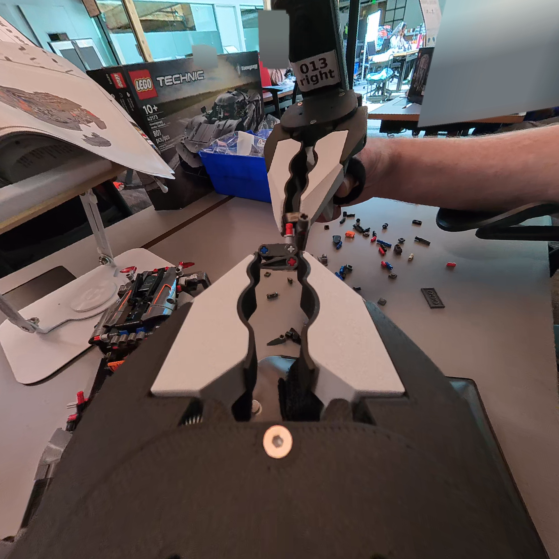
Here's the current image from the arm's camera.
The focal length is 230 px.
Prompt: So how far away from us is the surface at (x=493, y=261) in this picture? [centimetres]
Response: 33.3 cm

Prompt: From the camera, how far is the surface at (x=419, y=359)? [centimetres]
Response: 7.1 cm

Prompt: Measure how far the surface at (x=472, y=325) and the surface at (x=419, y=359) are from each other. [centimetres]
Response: 26.3 cm

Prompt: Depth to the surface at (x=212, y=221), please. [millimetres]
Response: 508 mm

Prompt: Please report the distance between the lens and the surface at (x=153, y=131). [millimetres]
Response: 465 mm

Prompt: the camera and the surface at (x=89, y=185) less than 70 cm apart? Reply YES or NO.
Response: YES

